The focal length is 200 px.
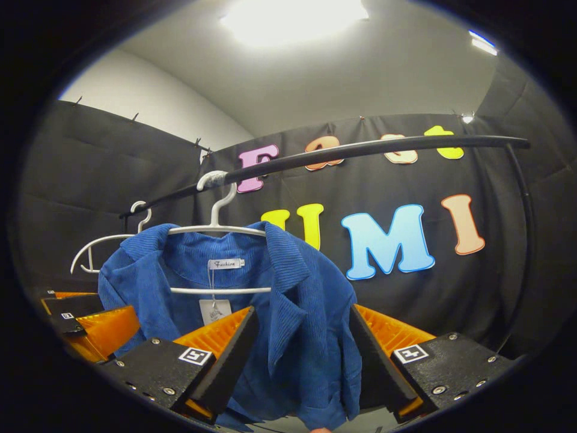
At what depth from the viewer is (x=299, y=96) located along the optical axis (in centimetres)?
198.6

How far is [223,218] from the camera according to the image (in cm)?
106.3

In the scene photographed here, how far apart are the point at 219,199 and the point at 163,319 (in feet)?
3.293

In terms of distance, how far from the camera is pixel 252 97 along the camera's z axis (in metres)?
1.988

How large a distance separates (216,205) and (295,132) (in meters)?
0.987

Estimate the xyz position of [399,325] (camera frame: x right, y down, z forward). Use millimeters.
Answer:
(71, 80, 90)

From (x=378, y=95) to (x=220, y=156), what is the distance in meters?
2.134

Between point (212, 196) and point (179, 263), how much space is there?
944 millimetres

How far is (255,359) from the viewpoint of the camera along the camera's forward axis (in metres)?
0.219

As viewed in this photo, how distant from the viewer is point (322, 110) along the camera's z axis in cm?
222.7

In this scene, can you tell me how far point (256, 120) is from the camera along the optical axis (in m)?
2.463

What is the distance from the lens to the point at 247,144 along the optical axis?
3.845ft

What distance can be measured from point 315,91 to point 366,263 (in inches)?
90.21

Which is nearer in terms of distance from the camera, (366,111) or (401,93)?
(401,93)

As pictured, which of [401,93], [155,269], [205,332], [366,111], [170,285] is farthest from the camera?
[366,111]

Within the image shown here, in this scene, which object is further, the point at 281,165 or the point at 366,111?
the point at 366,111

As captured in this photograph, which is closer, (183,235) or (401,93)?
(183,235)

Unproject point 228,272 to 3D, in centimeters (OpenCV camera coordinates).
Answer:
(-8.8, 9.1, 25.8)

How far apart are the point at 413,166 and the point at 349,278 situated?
640 millimetres

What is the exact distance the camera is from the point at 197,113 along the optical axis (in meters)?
1.887

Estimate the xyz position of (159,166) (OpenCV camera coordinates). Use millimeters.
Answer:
(-811, -356, 970)

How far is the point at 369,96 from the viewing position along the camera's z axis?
185.1 cm

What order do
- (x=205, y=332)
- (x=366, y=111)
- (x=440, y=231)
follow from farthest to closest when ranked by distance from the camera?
(x=366, y=111), (x=440, y=231), (x=205, y=332)
